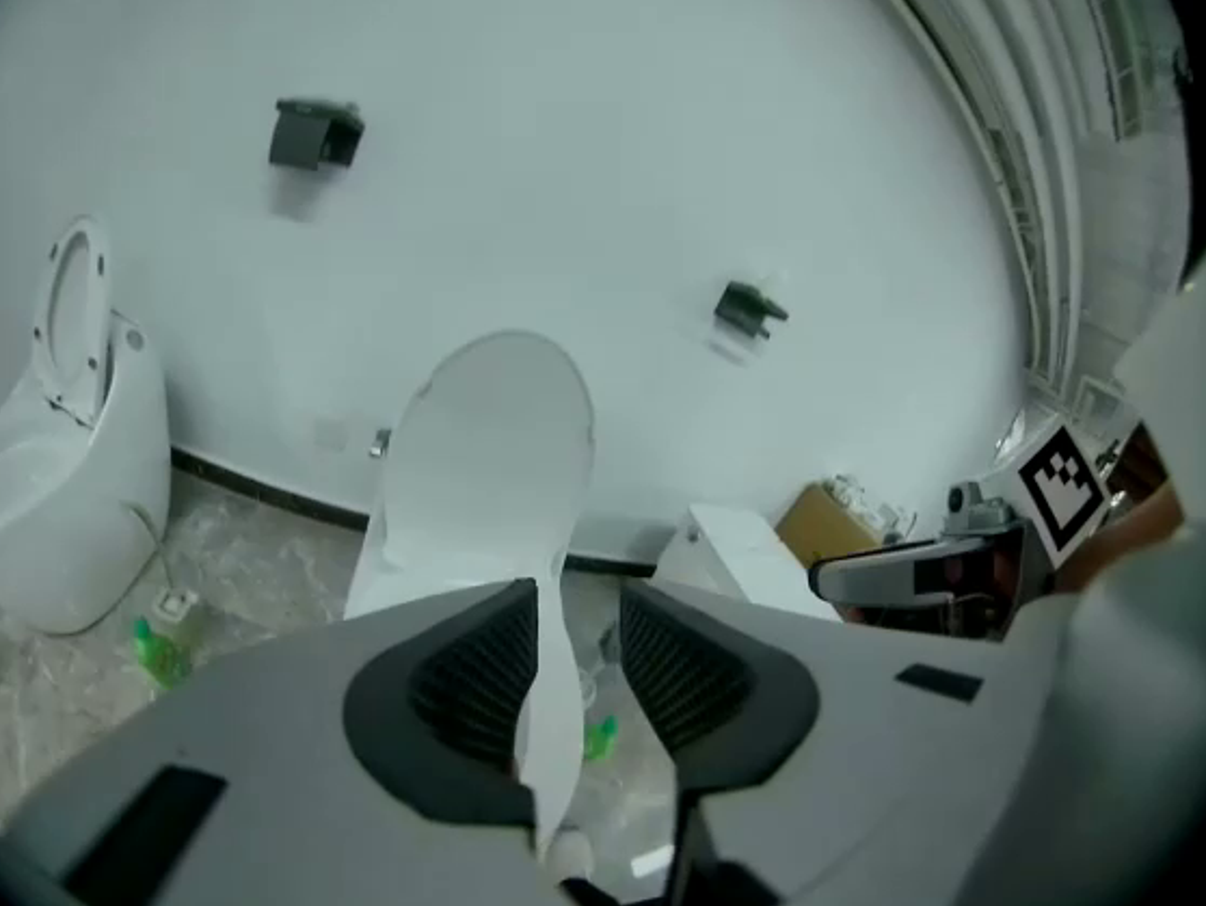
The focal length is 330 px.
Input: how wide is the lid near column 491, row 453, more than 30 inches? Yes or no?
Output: no
